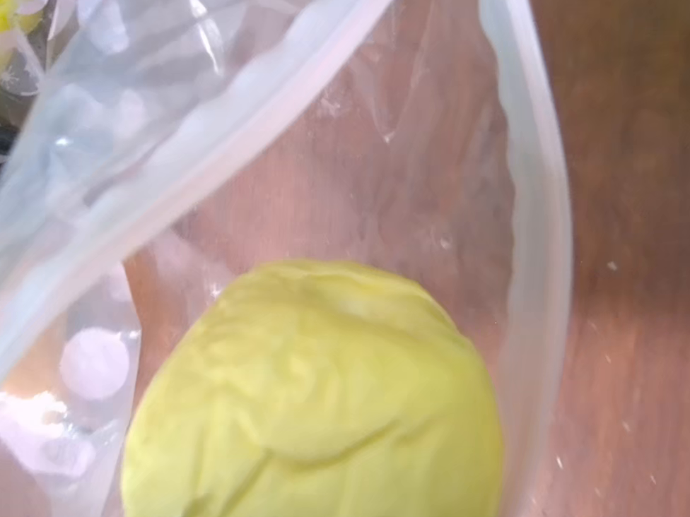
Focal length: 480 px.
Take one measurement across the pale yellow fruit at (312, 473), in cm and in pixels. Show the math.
Actual span: about 5.9 cm
Edges: (123, 473), (501, 473)
Span in pixels = 501 - 123 = 378 px
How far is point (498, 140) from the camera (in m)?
0.156
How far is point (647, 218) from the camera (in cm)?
14.3
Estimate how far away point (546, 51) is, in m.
0.149
